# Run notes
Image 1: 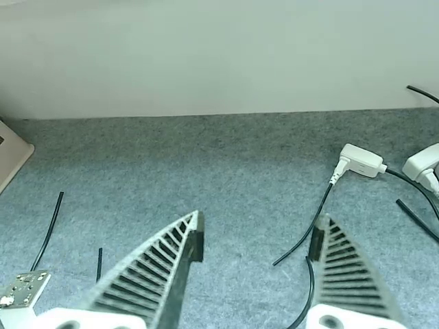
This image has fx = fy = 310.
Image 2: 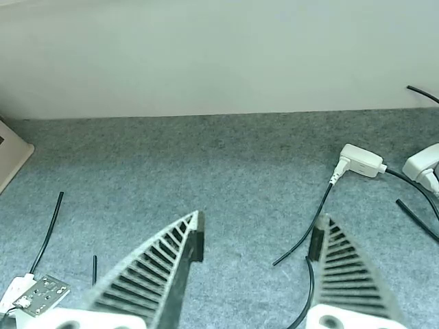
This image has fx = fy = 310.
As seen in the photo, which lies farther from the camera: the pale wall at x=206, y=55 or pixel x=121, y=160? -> pixel x=121, y=160
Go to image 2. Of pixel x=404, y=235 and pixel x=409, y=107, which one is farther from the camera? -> pixel x=409, y=107
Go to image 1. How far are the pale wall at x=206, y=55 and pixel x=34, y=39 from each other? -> 0.271 metres
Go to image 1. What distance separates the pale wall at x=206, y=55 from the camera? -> 0.434 metres
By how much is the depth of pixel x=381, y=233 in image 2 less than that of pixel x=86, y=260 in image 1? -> 0.074 metres
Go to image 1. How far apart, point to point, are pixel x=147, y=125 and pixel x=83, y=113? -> 0.148 metres
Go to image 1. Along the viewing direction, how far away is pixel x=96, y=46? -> 0.461 metres
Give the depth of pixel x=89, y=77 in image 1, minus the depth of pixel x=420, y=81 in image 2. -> 0.116 metres
